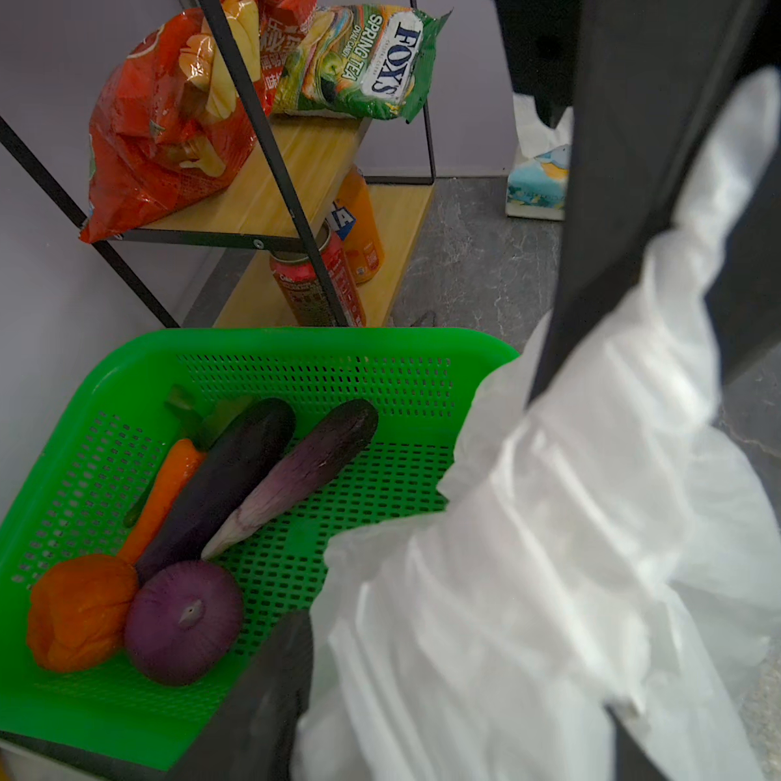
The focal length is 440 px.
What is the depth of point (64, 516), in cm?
33.7
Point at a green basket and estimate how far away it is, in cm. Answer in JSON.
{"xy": [416, 369], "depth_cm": 34.5}
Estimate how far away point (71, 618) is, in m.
0.282
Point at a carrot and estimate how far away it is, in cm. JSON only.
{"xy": [181, 462], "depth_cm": 37.8}
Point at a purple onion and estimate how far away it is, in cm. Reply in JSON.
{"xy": [185, 616], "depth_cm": 29.1}
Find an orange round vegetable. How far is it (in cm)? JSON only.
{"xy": [86, 589], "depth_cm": 29.2}
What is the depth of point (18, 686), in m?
0.268
